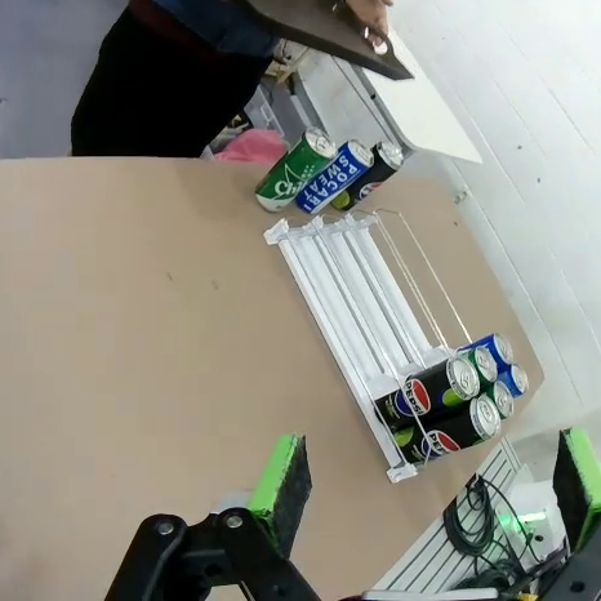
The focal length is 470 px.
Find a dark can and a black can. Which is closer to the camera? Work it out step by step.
Dark can: at (387, 155), depth ≈ 70.2 cm
Black can: at (448, 384), depth ≈ 53.1 cm
Depths: 53.1 < 70.2
Answer: black can
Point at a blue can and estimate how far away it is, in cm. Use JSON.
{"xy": [354, 159], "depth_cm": 65.3}
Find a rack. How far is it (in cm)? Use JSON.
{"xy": [370, 326], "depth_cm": 68.8}
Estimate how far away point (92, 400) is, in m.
0.368
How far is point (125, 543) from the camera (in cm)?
32.8
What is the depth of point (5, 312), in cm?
33.6
